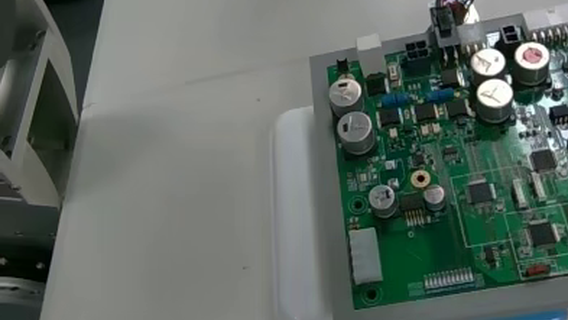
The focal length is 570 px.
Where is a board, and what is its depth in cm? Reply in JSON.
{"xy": [513, 228], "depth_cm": 26.2}
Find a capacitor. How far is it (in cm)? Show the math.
Position in the image: (492, 100)
Endpoints: (494, 78), (494, 122)
Span in pixels = 122 − 78 = 44 px
True span ≈ 2.2 cm
Distance from the camera = focal length × true span / span in pixels = 570 × 2.2 / 44 = 28.5 cm
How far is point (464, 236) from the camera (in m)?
0.26
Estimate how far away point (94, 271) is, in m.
0.44
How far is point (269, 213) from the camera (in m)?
0.44
